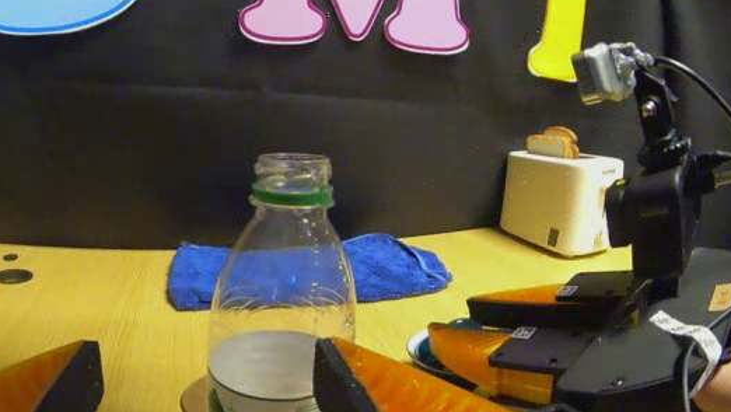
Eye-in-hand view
<question>which of the spot at pixel (321, 10) and the spot at pixel (156, 28) does the camera see from farther away</question>
<answer>The spot at pixel (321, 10)</answer>
<question>Where along the depth axis is the spot at pixel (360, 208), counting from the camera (centimeters)?</question>
<answer>72.1 centimeters</answer>
<question>Are the camera and the spot at pixel (119, 272) separated by more than 100 centimeters? Return a boolean.</question>
<answer>False</answer>
<question>For the spot at pixel (199, 325) and the spot at pixel (202, 269), which is farther from the camera?</question>
<answer>The spot at pixel (202, 269)</answer>
<question>Is distance camera to the spot at pixel (510, 136) smaller than 60 centimeters? Return a boolean.</question>
<answer>False</answer>
<question>Measure how far the spot at pixel (360, 208) and the spot at pixel (119, 272) are from each other. (in centimeters)</question>
<answer>37.5 centimeters</answer>
